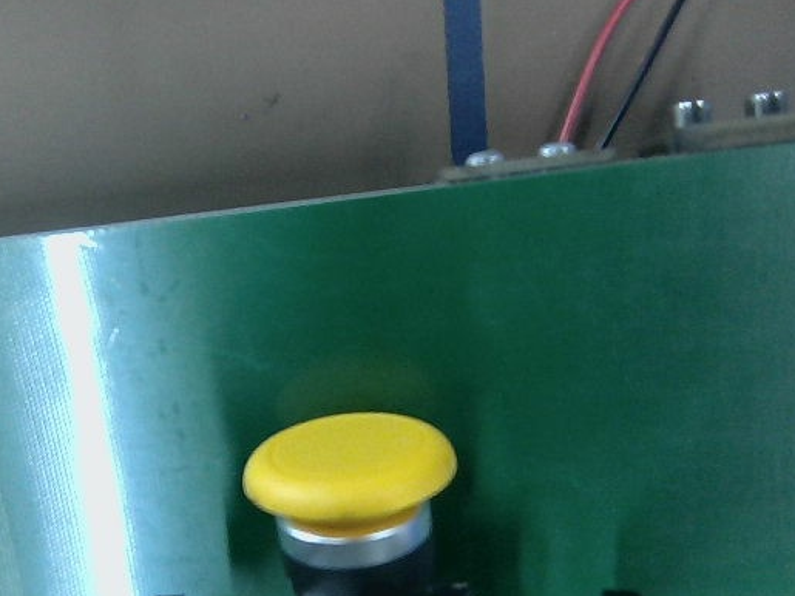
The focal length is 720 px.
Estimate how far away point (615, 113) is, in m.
0.20
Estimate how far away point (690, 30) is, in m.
0.20
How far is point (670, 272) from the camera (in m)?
0.14
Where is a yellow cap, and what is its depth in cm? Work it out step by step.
Pixel: (341, 474)
Edges: (244, 474), (453, 474)
Size in pixels = 453 - 244 = 209 px
True size ≈ 4.1 cm
Distance = focal length · true size / size in pixels = 720 · 4.1 / 209 = 14.1 cm
